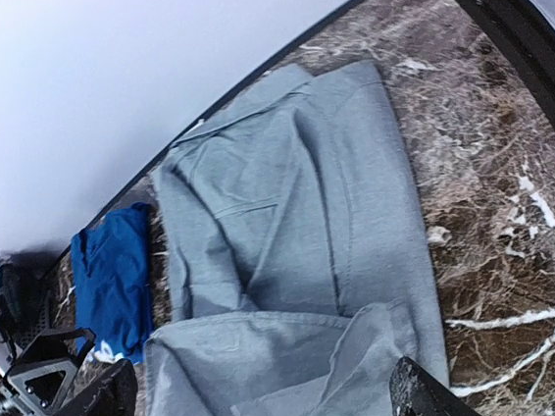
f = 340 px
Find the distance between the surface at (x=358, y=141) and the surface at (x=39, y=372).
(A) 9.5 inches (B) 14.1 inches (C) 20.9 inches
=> (B)
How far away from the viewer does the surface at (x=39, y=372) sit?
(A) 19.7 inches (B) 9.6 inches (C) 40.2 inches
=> (B)
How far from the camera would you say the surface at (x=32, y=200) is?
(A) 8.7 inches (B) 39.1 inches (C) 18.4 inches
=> (C)
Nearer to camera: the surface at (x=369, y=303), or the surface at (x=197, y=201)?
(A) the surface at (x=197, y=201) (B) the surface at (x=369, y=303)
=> (B)
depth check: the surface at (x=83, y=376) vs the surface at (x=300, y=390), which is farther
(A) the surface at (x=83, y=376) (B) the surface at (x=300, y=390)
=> (A)
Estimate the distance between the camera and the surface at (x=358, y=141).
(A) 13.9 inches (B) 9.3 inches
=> (B)
